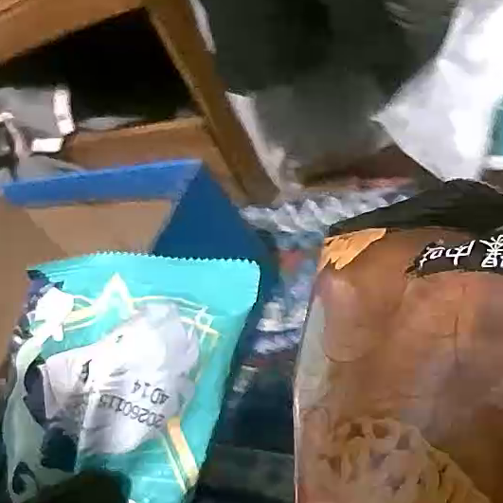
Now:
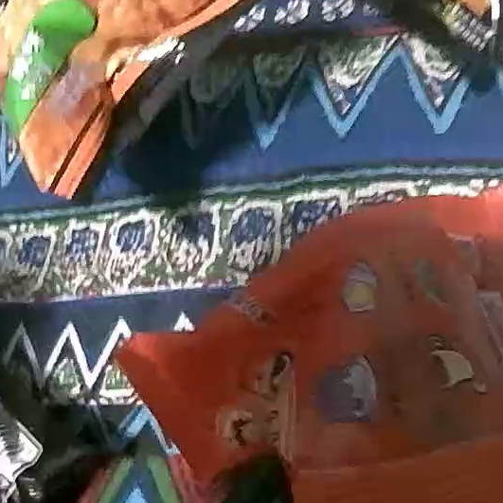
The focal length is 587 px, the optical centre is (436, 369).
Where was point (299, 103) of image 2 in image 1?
out of view
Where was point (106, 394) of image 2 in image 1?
out of view
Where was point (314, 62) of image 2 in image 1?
out of view
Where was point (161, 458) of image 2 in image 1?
out of view
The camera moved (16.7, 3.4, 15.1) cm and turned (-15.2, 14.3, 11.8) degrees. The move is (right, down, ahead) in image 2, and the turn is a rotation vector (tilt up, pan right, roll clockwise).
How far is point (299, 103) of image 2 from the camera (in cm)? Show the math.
Match in image 1: out of view, so can't triangulate
Estimated depth ≈ 15.1 cm
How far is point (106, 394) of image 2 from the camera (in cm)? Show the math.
Match in image 1: out of view, so can't triangulate
Estimated depth ≈ 13.6 cm
